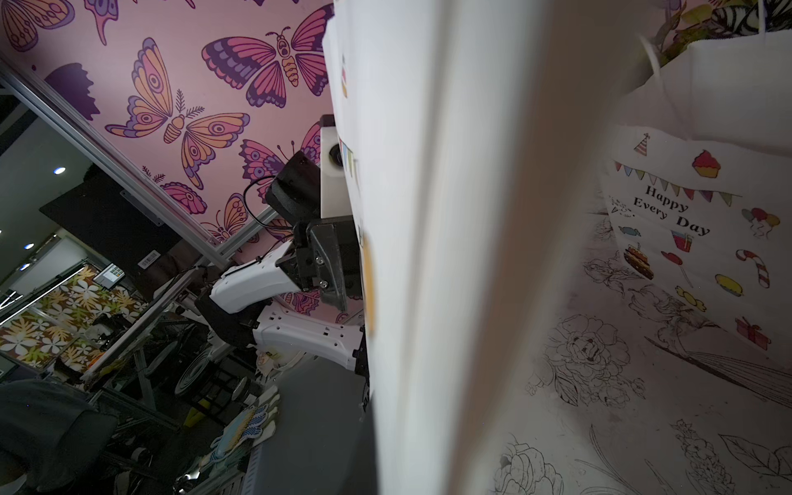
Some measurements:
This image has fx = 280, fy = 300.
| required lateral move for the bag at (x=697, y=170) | right |
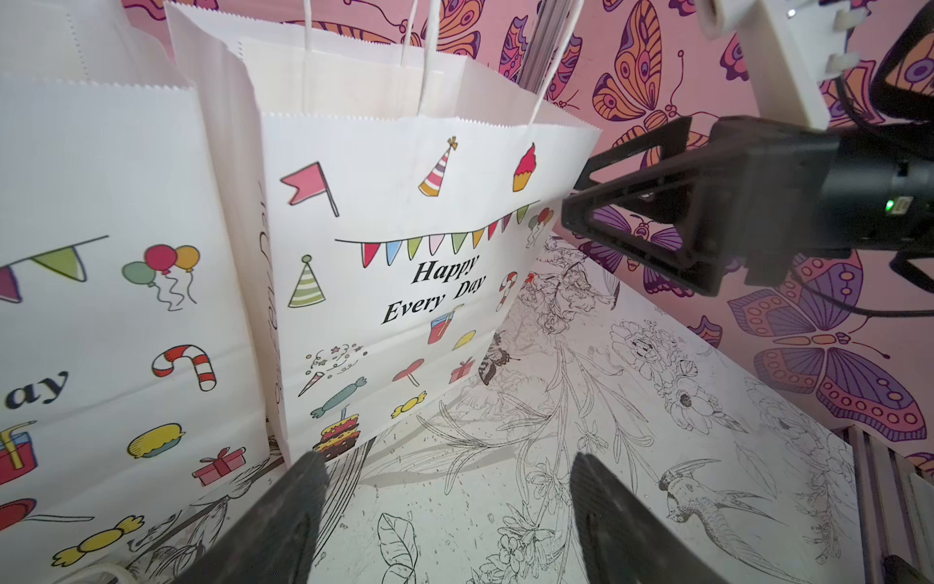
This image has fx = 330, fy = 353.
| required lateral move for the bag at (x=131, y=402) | left |
